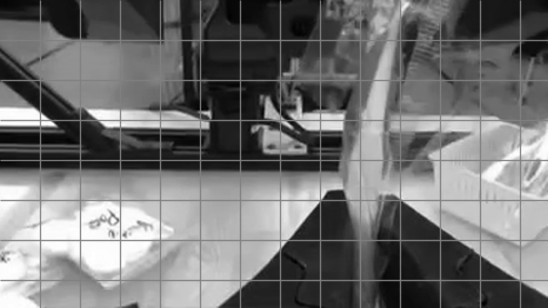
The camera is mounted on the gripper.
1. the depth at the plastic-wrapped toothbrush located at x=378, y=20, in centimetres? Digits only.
8.8
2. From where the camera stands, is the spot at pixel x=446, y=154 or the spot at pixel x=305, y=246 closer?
spot at pixel x=305, y=246
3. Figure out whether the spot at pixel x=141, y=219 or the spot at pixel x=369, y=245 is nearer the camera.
spot at pixel x=369, y=245
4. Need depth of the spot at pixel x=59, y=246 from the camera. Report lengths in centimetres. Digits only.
37.8
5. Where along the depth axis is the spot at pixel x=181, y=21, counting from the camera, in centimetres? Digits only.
261.7
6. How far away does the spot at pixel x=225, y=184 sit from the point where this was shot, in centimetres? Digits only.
51.6
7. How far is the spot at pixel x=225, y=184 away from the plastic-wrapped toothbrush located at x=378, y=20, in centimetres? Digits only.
43.8
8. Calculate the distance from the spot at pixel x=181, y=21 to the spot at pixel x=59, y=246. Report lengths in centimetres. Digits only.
239.3
